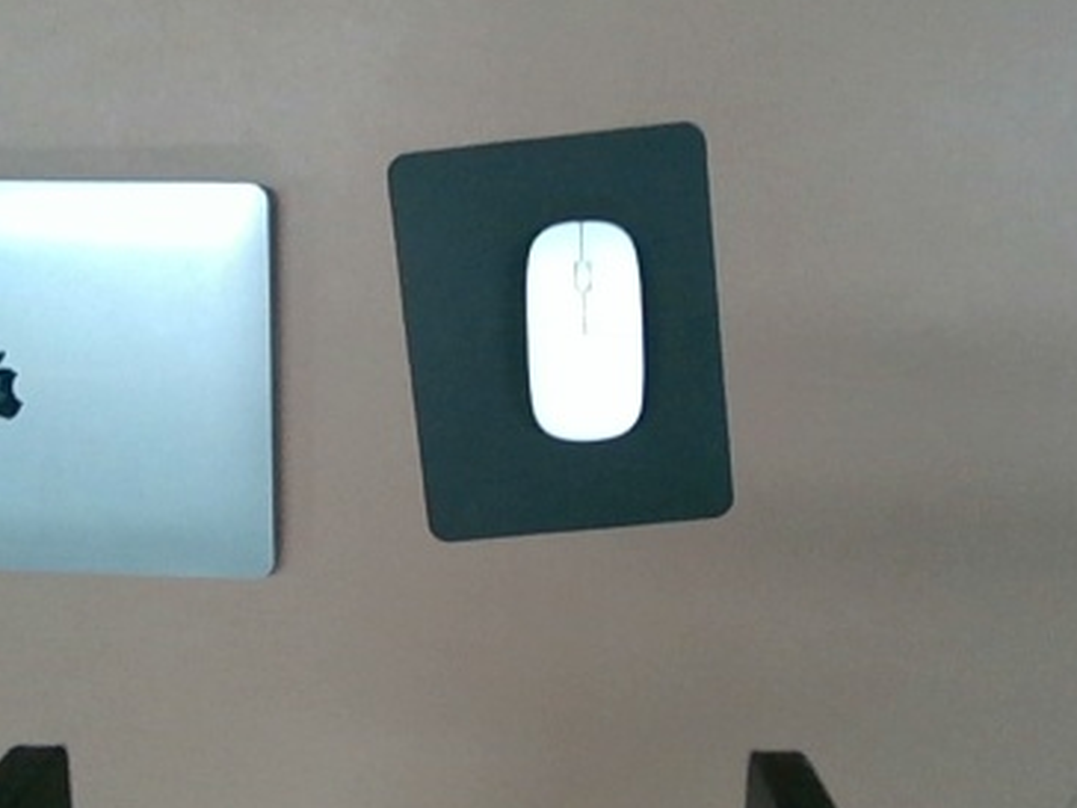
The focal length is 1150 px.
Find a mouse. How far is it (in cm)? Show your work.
Location: (587, 330)
Endpoints: (584, 220), (584, 442)
Apparent span = 442 - 220 = 222 px
Actual span: about 11.3 cm
Distance from the camera = focal length * actual span / apparent span = 1150 * 11.3 / 222 = 58.5 cm
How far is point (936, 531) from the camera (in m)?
0.613
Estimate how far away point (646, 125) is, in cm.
58.8
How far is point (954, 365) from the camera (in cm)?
59.9
